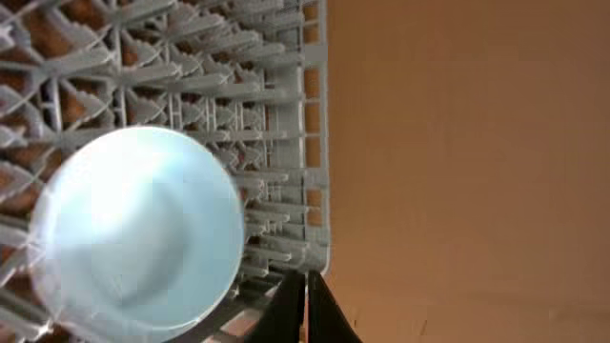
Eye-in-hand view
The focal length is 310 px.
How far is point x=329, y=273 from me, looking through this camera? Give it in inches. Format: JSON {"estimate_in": 22}
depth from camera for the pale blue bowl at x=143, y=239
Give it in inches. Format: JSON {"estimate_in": 11}
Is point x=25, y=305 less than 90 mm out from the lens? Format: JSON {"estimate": false}
